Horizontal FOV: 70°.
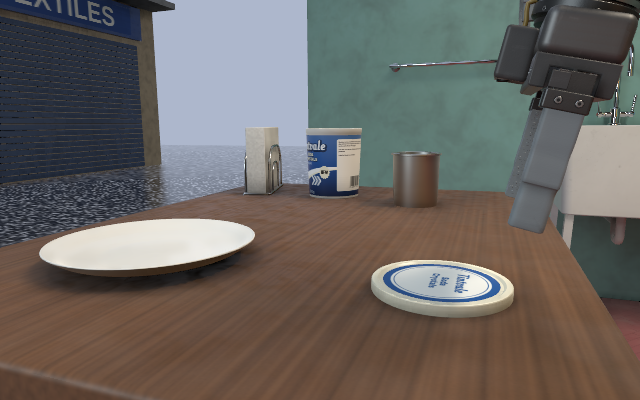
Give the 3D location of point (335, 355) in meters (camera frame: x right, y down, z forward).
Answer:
(0.009, 0.090, 0.268)

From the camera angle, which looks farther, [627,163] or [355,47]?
[355,47]

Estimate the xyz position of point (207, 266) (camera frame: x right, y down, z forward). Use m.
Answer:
(-0.107, 0.063, 0.439)

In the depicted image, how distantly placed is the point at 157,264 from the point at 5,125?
820.1 cm

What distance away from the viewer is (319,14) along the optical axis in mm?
2598

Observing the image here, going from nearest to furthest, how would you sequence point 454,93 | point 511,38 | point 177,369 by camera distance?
point 177,369, point 511,38, point 454,93

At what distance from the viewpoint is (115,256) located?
0.453 metres

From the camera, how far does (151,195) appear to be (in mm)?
5853

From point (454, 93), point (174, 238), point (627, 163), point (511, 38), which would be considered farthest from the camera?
point (454, 93)

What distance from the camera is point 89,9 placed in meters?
8.361

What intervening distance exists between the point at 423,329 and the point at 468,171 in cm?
228.2

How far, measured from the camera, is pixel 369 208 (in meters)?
0.735

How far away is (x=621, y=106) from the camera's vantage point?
2.172 metres

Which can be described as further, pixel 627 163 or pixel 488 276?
pixel 627 163

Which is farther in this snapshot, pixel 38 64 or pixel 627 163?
pixel 38 64

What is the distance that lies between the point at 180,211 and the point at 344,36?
2098 mm

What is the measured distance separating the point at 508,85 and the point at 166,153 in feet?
44.913

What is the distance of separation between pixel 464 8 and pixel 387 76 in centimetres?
50.3

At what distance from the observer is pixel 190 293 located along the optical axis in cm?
36.9

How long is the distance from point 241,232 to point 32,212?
5131 mm

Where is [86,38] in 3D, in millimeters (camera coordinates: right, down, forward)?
(-4245, -2936, 8385)

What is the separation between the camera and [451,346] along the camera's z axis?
27.8 centimetres

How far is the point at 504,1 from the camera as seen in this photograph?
227.2cm
